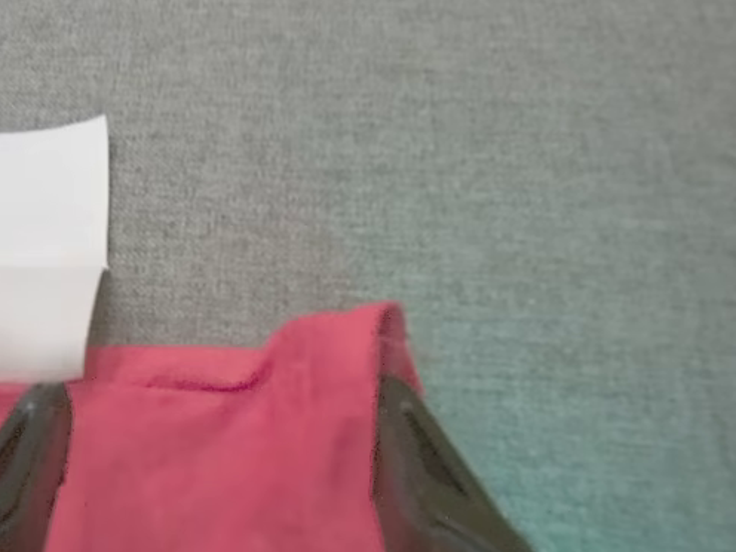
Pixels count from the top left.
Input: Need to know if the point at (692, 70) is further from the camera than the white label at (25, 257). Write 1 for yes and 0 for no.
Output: 1
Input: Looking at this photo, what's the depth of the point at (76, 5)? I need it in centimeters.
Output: The camera is 16.0cm from the point at (76, 5).
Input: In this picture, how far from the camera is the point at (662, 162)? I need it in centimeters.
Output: The depth is 15.0cm.
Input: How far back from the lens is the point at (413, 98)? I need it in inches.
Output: Its depth is about 6.0in.
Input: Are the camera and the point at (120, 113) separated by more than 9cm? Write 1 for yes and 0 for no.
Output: 1
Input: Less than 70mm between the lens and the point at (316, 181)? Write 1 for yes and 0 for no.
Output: 0
